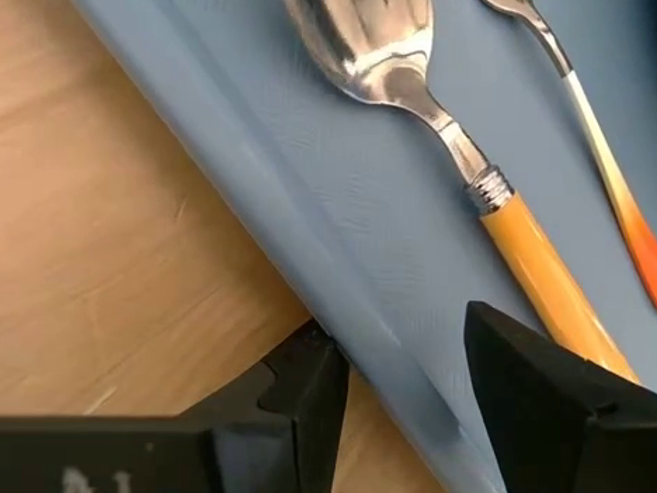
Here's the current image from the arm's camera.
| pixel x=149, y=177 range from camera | 97 mm |
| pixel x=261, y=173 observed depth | 95 mm |
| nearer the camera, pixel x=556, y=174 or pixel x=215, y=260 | pixel x=215, y=260 |
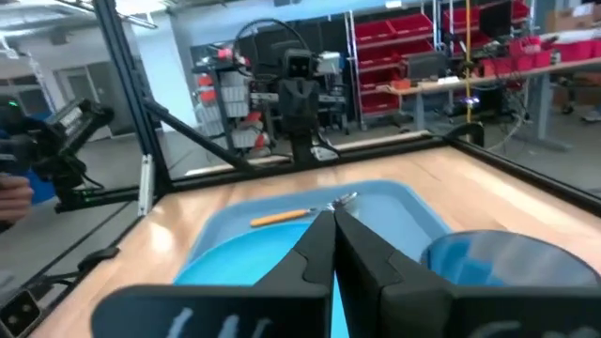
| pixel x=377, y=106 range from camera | 4418 mm |
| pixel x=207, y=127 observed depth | 2562 mm |
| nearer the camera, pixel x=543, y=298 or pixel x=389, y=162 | pixel x=543, y=298 |
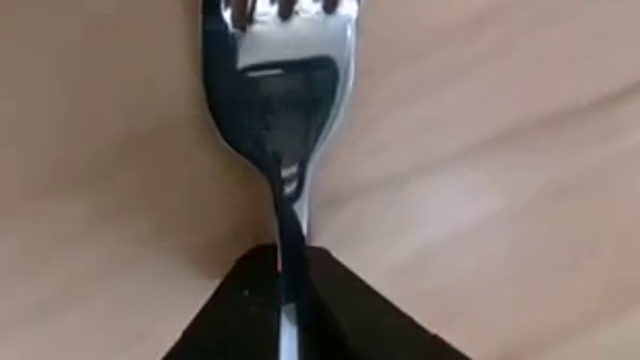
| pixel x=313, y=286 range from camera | 88 mm |
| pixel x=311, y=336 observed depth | 84 mm |
